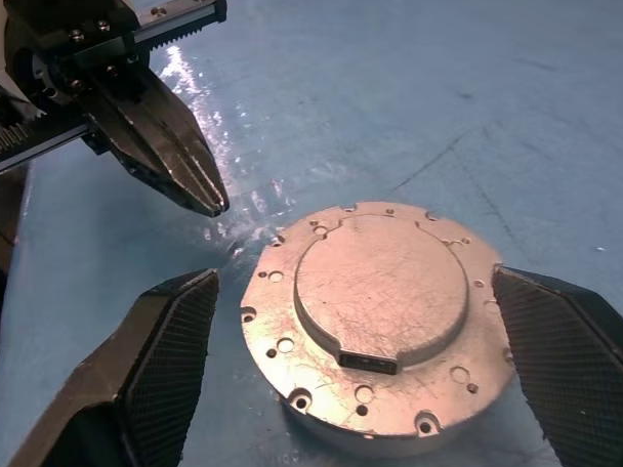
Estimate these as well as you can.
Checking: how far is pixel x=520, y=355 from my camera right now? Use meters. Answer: Roughly 0.090m from the viewpoint.
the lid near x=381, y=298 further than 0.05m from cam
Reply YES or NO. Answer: YES
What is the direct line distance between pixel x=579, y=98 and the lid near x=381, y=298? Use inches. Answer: Somewhere around 8.5in.
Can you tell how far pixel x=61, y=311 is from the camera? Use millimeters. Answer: Around 199mm.
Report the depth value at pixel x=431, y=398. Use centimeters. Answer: 10.5cm from the camera.
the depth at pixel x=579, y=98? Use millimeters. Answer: That's 246mm.
